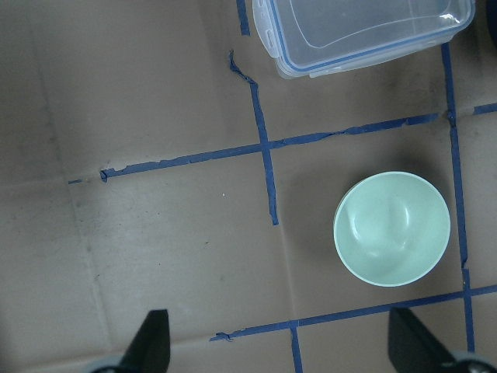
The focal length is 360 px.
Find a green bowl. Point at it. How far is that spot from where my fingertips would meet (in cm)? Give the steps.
Where the fingertips would meet: pixel (277, 319), depth ~ 16.0 cm
Green bowl: pixel (392, 219), depth ~ 46.0 cm
Forward = object depth - fingertip depth = 46.0 - 16.0 = 30.0 cm
Right of the fingertips ~ 16.8 cm
Down from the fingertips ~ -1.5 cm
Total distance = sqrt(forward**2 + right**2 + down**2) = sqrt(30.0**2 + 16.8**2 + (-1.5)**2) = 34.4 cm
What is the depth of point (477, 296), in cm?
48.2
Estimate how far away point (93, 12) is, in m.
0.424
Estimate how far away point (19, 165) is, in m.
0.444
